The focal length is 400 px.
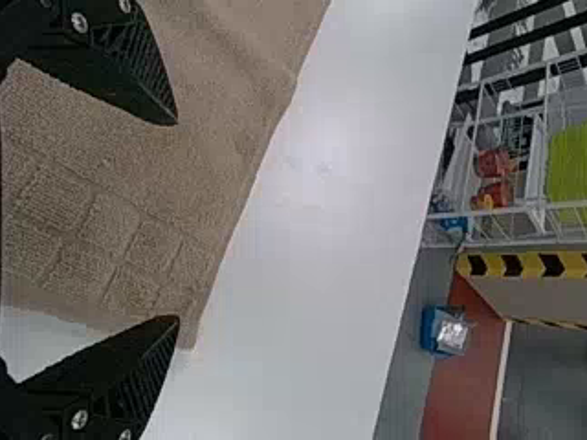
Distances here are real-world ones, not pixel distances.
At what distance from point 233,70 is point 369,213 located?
18.2 cm

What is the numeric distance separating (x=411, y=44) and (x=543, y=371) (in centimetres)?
350.3

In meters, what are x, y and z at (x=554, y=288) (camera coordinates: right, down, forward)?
(1.346, 0.355, 1.915)

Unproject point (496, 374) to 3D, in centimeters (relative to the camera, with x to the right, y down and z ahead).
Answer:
(129.5, 99.3, 241.6)

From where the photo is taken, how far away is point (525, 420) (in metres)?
2.69

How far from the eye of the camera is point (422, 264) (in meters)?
1.93

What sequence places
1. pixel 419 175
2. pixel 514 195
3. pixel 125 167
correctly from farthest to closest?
pixel 514 195 → pixel 419 175 → pixel 125 167

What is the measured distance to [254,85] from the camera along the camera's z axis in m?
0.31

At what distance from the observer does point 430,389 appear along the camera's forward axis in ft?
6.23

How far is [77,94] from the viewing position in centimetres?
23.0

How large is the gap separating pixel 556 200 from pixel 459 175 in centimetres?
73.4

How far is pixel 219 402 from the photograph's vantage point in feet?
0.88

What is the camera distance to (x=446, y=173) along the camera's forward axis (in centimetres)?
186.7

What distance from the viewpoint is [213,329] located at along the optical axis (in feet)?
0.89

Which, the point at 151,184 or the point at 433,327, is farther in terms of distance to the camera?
the point at 433,327

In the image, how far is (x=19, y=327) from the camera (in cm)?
20.5

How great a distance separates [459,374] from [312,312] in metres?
2.14

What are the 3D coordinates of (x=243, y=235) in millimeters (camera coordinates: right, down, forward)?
(-35, 11, 292)

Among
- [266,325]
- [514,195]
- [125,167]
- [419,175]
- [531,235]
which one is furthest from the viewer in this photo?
[531,235]

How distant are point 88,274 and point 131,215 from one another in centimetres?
3.9

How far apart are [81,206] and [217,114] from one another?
10.9 cm

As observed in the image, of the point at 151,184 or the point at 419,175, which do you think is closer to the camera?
the point at 151,184

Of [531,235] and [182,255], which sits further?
[531,235]
